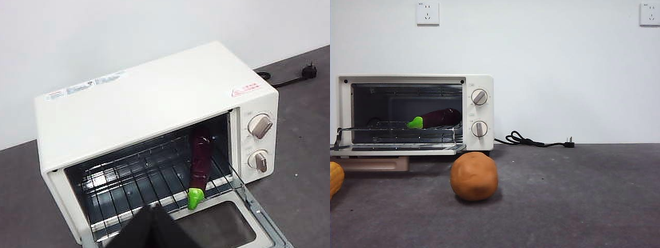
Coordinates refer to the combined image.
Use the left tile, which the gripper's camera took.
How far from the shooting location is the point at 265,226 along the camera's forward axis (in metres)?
0.594

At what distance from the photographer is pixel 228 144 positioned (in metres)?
0.634

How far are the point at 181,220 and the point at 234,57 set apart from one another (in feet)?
0.989

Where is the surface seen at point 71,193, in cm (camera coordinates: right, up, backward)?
(-13.6, -10.1, -52.0)

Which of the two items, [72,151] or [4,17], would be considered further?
[4,17]

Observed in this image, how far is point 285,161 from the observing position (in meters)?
0.712

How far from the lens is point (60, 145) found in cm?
51.8

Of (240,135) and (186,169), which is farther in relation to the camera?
(186,169)

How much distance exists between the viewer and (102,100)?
1.957ft

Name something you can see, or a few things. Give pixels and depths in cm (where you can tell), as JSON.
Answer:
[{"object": "wire rack", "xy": [143, 177]}, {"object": "open door", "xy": [241, 227], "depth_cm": 61.1}]

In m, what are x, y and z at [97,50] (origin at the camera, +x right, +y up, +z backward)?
(-0.154, 0.166, -0.828)

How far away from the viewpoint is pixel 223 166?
0.656m

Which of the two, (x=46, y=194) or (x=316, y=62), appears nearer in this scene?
(x=46, y=194)

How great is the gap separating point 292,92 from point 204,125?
0.334 metres

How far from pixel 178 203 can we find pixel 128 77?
23.8 centimetres

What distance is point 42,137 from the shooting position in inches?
21.24

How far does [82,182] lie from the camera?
26.73 inches

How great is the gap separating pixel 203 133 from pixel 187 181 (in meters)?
0.098
